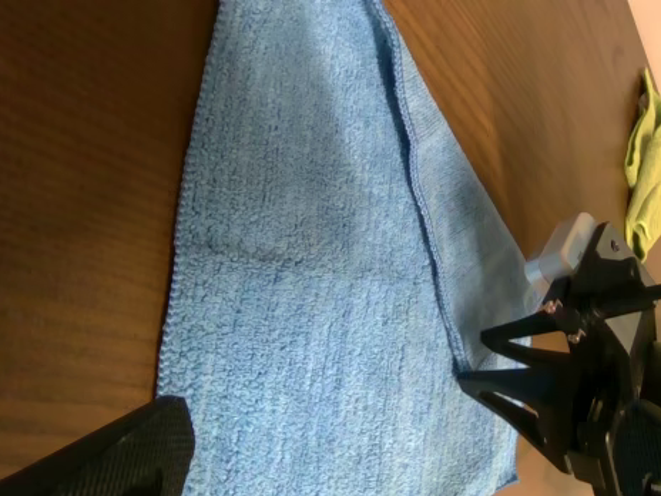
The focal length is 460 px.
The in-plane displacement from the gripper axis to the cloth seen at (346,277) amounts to 1.0 in to the left and 1.4 in down.
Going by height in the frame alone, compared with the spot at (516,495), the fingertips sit higher.
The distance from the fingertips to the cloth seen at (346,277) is 5.3 in.
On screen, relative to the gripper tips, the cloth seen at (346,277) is higher.
